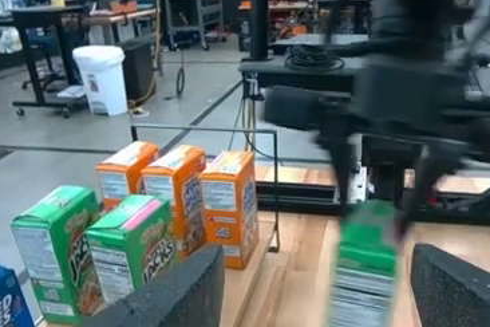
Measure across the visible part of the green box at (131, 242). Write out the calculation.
Actual size ≈ 8.1 cm
Edge pixels: (95, 265), (172, 218)
Apparent size = √((172 - 95)² + (265 - 218)²) = 90 px
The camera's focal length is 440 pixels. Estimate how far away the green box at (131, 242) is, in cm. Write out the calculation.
Distance from the camera = focal length × actual size / apparent size = 440 × 8.1 / 90 = 39.6 cm
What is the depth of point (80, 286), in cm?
42.9
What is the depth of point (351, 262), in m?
0.280
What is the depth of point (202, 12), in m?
5.790
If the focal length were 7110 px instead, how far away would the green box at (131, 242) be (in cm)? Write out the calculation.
Distance from the camera = focal length × actual size / apparent size = 7110 × 8.1 / 90 = 639.9 cm
